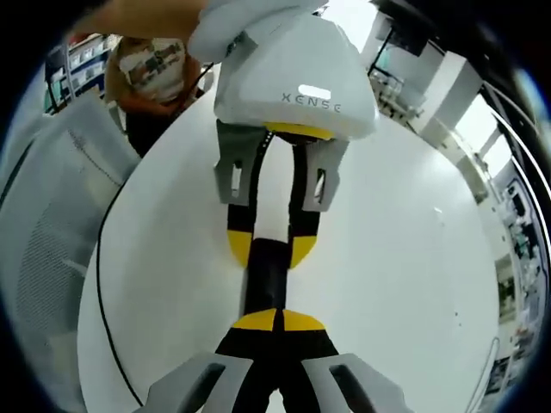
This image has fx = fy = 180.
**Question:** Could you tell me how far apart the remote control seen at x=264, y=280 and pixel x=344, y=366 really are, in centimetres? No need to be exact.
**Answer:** 12 centimetres

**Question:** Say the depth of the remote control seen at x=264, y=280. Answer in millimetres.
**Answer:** 161 millimetres

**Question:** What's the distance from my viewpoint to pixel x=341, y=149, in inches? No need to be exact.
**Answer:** 5 inches

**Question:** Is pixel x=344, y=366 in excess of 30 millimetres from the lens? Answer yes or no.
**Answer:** yes

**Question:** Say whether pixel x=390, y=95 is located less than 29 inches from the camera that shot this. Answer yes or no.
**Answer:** no

